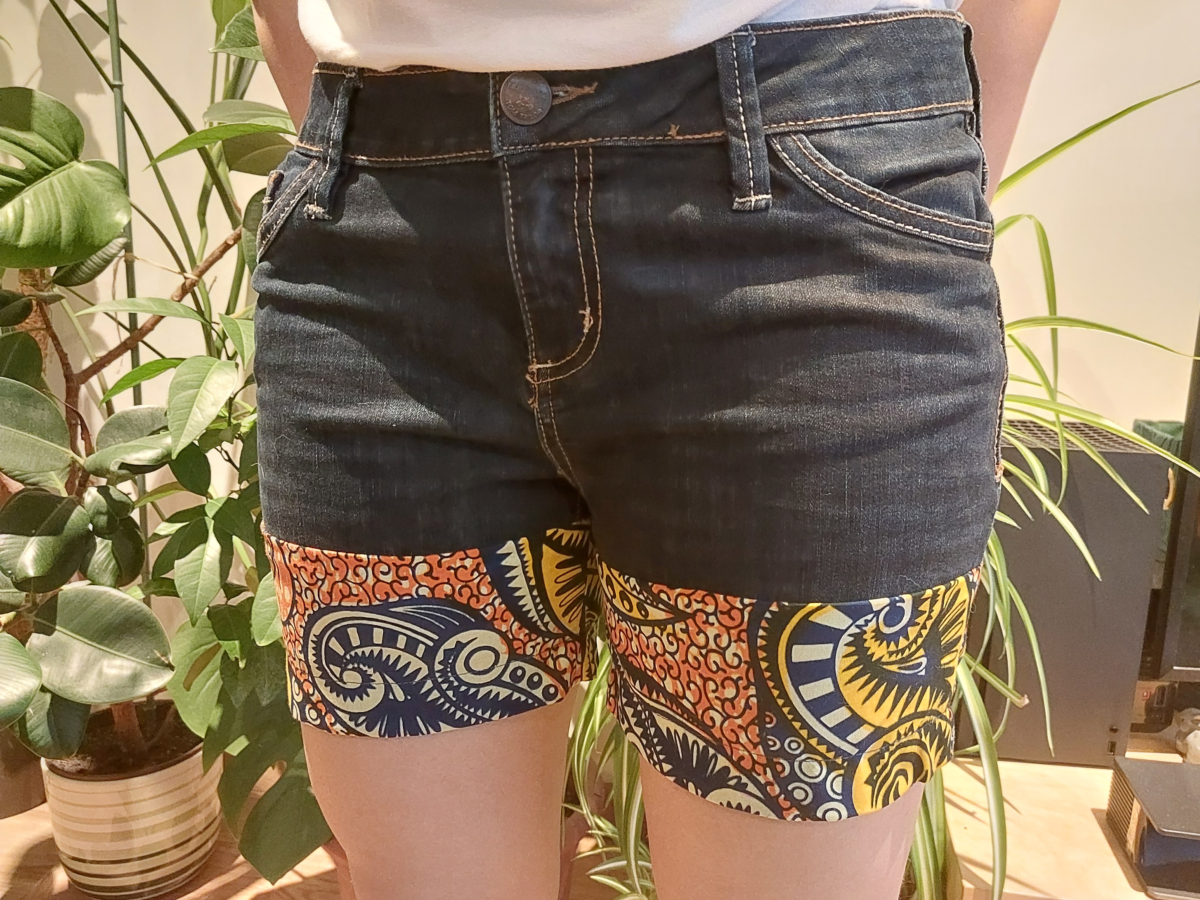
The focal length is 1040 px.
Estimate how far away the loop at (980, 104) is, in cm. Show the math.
Edges: (971, 22), (988, 179)
True size ≈ 6.8 cm
Apparent size = √((988 - 971)² + (179 - 22)²) = 158 px
Distance = focal length × true size / apparent size = 1040 × 6.8 / 158 = 44.8 cm
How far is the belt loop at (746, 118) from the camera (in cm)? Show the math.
Edges: (733, 32), (753, 210)
True size ≈ 6.8 cm
Apparent size = √((753 - 733)² + (210 - 32)²) = 179 px
Distance = focal length × true size / apparent size = 1040 × 6.8 / 179 = 39.5 cm
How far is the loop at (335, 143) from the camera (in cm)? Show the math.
Edges: (350, 66), (316, 220)
True size ≈ 7.0 cm
Apparent size = √((350 - 316)² + (220 - 66)²) = 158 px
Distance = focal length × true size / apparent size = 1040 × 7.0 / 158 = 46.1 cm
